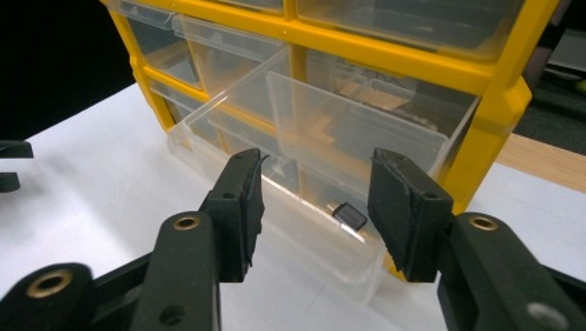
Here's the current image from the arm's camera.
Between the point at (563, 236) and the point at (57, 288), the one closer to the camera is the point at (57, 288).
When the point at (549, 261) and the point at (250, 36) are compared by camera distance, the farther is the point at (549, 261).
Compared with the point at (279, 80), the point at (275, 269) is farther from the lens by five inches.
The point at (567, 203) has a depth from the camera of thirteen inches.
